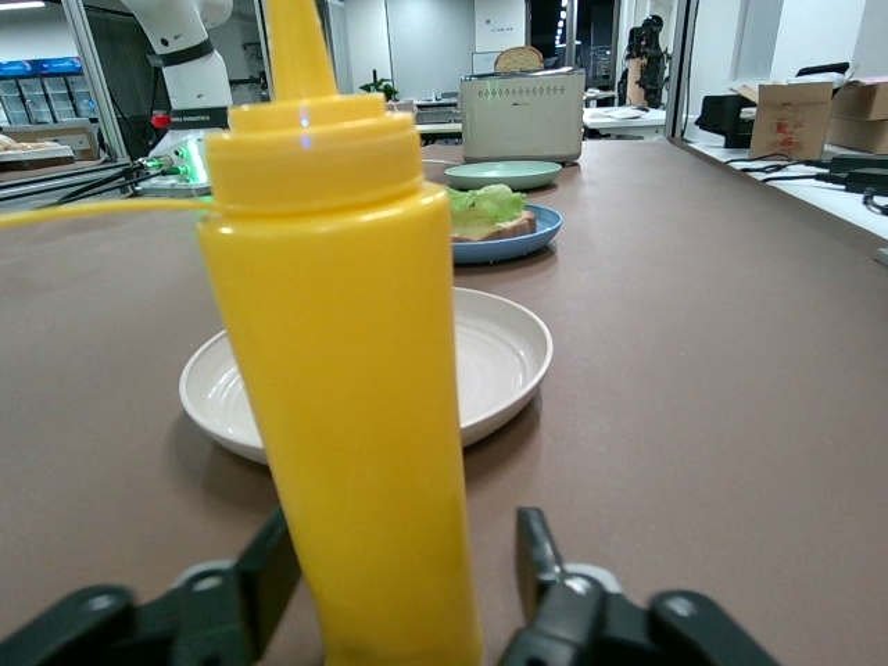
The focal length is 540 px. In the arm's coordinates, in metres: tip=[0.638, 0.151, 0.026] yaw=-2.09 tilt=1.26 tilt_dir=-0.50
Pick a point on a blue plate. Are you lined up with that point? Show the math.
Blue plate: pixel (486, 250)
Where the gripper would land if lowered vertically: (420, 601)
Gap right in the picture ≈ 0.052 m
Gap up in the picture ≈ 0.359 m
Picture right, in the arm's axes = (cos(yaw), sin(yaw)) = (cos(-2.09), sin(-2.09)) = (-0.496, -0.868)
Picture up, in the arm's axes = (-sin(yaw), cos(yaw)) = (0.868, -0.496)
Move = gap right × picture right + gap up × picture up = 0.052 × (-0.496, -0.868) + 0.359 × (0.868, -0.496) = (0.286, -0.223) m
Target = tip + move = (0.638, 0.151) + (0.286, -0.223) = (0.924, -0.072) m
Length of the move = √(0.286² + (-0.223)²) = 0.363 m
Lined up (within 0.02 m)? 0.363 ≥ 0.02, so no
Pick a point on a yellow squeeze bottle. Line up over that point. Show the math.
Yellow squeeze bottle: pixel (325, 243)
Where the gripper would land if lowered vertically: (420, 601)
Gap right in the picture ≈ 0.000 m
Gap up in the picture ≈ -0.050 m (measured in the arm's xy plane; from this camera angle, the point appears above the landing spot)
Picture right, in the arm's axes = (cos(yaw), sin(yaw)) = (cos(-2.09), sin(-2.09)) = (-0.496, -0.868)
Picture up, in the arm's axes = (-sin(yaw), cos(yaw)) = (0.868, -0.496)
Move = gap right × picture right + gap up × picture up = 0.000 × (-0.496, -0.868) + (-0.050) × (0.868, -0.496) = (-0.043, 0.025) m
Target = tip + move = (0.638, 0.151) + (-0.043, 0.025) = (0.595, 0.176) m
Length of the move = √((-0.043)² + 0.025²) = 0.050 m
Already lined up (within 0.02 m)? 0.050 ≥ 0.02, so no
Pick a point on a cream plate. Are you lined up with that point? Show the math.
Cream plate: pixel (504, 343)
Where the gripper would land if lowered vertically: (420, 601)
Gap right in the picture ≈ 0.046 m
Gap up in the picture ≈ 0.167 m
Picture right, in the arm's axes = (cos(yaw), sin(yaw)) = (cos(-2.09), sin(-2.09)) = (-0.496, -0.868)
Picture up, in the arm's axes = (-sin(yaw), cos(yaw)) = (0.868, -0.496)
Move = gap right × picture right + gap up × picture up = 0.046 × (-0.496, -0.868) + 0.167 × (0.868, -0.496) = (0.122, -0.123) m
Target = tip + move = (0.638, 0.151) + (0.122, -0.123) = (0.760, 0.028) m
Length of the move = √(0.122² + (-0.123)²) = 0.173 m
Lined up (within 0.02 m)? 0.173 ≥ 0.02, so no
